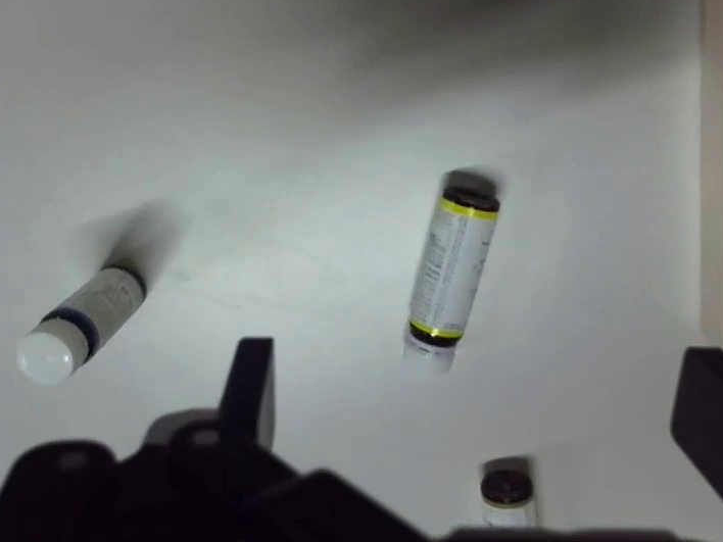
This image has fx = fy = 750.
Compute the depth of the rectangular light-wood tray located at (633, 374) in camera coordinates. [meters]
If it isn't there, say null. null
